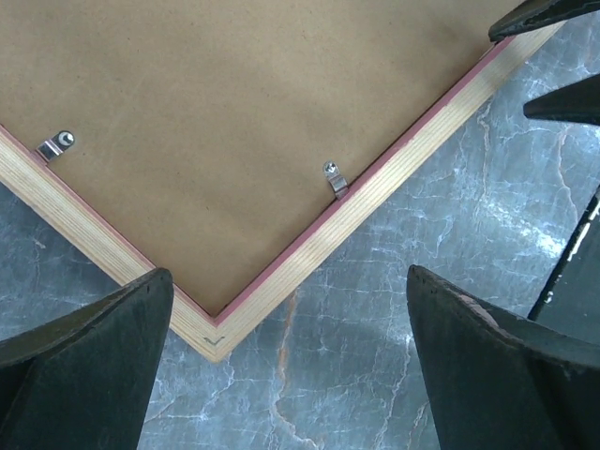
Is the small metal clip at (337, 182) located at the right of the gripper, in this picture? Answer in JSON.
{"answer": true}
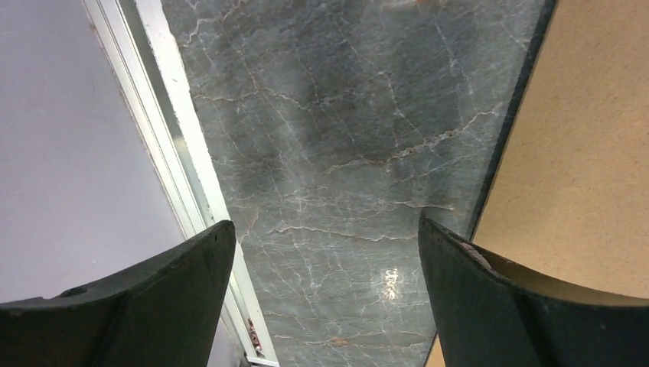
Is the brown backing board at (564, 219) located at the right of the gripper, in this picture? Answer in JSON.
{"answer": true}
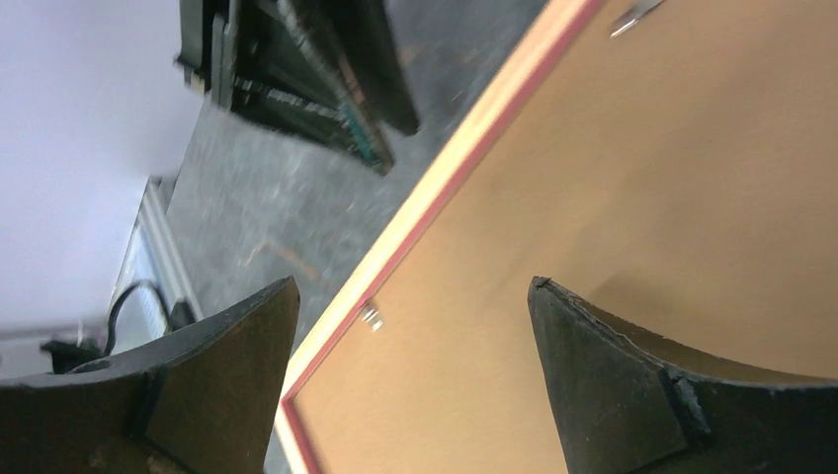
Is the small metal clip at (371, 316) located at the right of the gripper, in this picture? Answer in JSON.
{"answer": false}
